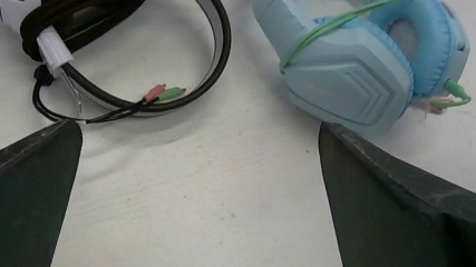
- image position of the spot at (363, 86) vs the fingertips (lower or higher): higher
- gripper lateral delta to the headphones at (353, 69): right 11.8 cm
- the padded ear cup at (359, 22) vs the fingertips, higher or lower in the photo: higher
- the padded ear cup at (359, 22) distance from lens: 36.9 cm
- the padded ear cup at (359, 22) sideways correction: right 12.7 cm
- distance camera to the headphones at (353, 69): 35.3 cm
